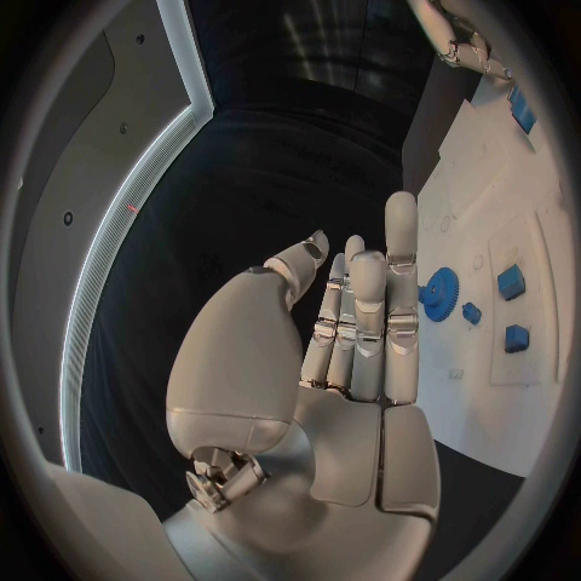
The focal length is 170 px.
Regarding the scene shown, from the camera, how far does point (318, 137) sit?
918mm

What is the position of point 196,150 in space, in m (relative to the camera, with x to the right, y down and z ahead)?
(-0.812, -0.946, 1.053)

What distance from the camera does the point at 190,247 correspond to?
2.478 feet

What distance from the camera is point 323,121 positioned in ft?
3.218

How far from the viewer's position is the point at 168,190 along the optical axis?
937mm

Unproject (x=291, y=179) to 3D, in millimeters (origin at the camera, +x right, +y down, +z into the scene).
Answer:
(-11, -482, 816)

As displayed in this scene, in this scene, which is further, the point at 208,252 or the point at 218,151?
the point at 218,151

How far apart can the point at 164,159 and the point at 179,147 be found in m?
0.190

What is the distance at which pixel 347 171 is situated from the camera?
81.0 cm

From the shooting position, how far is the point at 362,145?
87.5cm

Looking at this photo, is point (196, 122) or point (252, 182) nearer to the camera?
point (252, 182)

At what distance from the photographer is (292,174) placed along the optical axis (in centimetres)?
82.8

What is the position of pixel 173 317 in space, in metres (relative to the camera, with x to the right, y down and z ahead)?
(-0.573, 0.104, 0.664)

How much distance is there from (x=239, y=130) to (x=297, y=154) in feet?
2.025

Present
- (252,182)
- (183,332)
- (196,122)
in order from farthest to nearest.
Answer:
(196,122) > (252,182) > (183,332)

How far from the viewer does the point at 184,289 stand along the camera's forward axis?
0.694 meters

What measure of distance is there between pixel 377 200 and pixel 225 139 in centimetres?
116.4

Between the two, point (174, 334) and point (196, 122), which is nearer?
point (174, 334)

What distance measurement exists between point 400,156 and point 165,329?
163.1 cm

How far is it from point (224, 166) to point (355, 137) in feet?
2.973

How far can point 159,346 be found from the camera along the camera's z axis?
0.633 metres

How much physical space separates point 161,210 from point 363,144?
56.61 inches

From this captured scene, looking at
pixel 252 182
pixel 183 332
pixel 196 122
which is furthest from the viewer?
pixel 196 122
